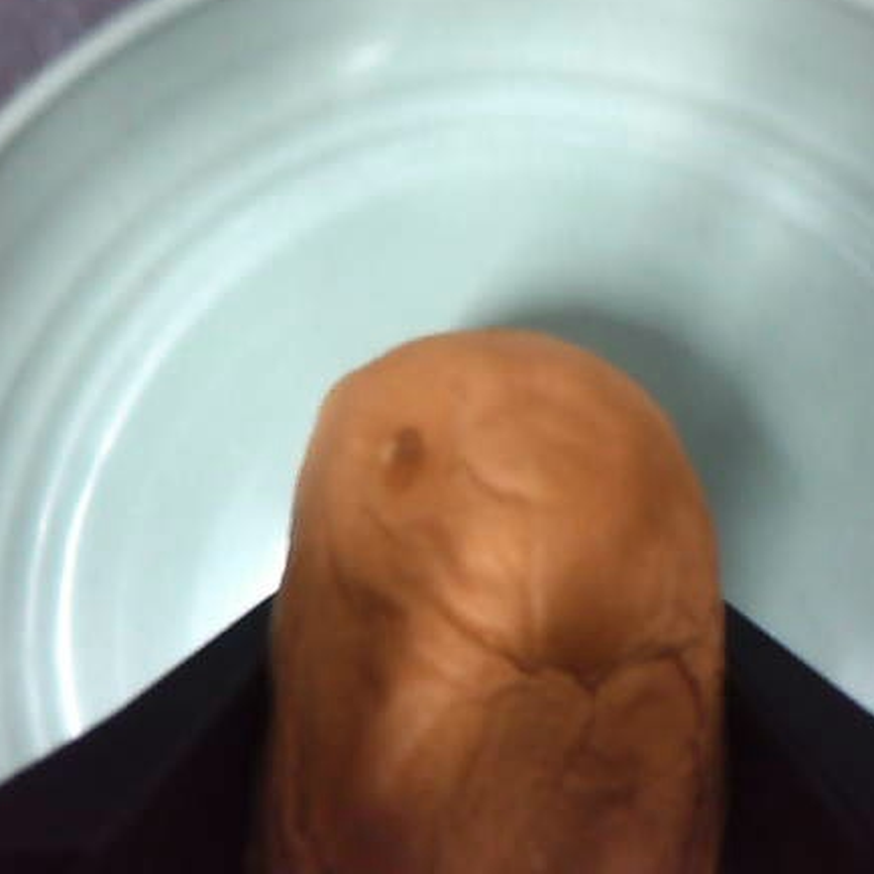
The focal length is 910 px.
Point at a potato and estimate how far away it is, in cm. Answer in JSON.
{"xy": [499, 606], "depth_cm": 8.0}
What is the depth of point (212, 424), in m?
0.14
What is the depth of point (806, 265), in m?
0.13
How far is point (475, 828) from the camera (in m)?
0.08
